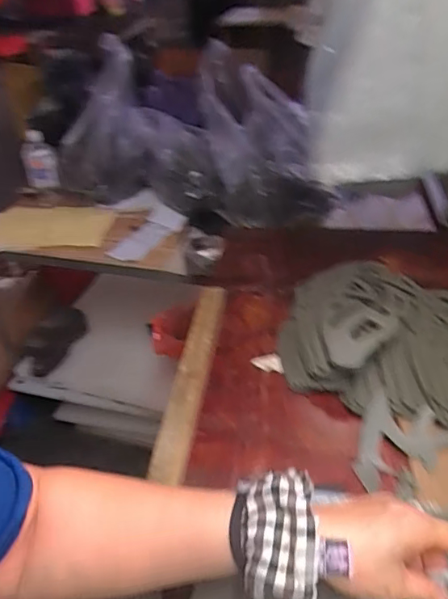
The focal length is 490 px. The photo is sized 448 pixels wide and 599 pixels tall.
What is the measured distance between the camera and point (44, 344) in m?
1.427

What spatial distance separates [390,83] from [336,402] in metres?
0.368

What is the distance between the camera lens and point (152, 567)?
34.1 centimetres

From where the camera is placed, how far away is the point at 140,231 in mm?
1316

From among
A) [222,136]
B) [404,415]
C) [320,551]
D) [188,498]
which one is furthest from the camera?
[222,136]

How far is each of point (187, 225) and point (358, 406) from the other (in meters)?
0.851

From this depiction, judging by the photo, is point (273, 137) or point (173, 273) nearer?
point (173, 273)

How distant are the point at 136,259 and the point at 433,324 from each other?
0.745 meters

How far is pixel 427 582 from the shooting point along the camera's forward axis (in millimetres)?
346

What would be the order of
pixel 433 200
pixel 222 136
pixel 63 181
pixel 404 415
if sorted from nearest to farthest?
pixel 404 415 → pixel 433 200 → pixel 222 136 → pixel 63 181

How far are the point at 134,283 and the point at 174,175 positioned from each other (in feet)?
1.579

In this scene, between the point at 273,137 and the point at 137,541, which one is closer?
the point at 137,541

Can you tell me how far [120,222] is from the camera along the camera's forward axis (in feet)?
4.435

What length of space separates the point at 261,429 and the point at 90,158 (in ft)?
3.528

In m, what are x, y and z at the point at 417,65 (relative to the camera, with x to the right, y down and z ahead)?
(0.210, -0.254, 0.532)

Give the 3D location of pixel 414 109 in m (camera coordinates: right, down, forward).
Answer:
(0.212, -0.212, 0.546)

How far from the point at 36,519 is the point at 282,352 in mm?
387

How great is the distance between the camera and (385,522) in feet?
1.111

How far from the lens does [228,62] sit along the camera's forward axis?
1.071 metres

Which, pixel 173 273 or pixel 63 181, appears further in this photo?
pixel 63 181

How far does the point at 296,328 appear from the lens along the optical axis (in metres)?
0.664

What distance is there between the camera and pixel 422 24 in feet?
1.692

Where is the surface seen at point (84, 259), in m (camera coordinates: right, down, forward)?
(-0.347, -0.099, 1.213)
